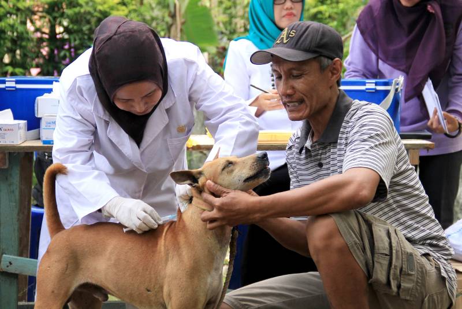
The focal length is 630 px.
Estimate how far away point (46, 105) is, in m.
3.73
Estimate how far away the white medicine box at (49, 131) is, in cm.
369.1
